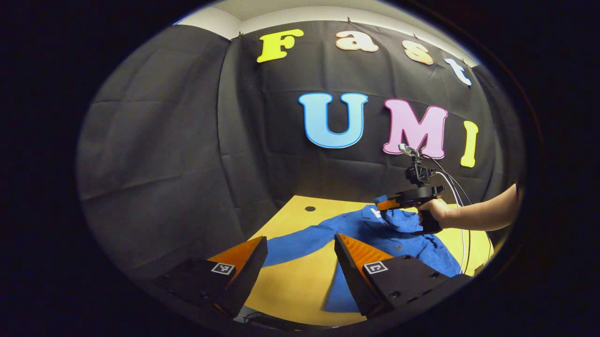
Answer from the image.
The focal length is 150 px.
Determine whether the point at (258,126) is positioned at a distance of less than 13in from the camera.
no
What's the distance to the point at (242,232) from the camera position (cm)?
77.9cm
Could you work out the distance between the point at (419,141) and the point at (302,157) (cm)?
62.3cm
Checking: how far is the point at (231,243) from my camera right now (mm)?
707mm
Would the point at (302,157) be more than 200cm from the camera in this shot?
no
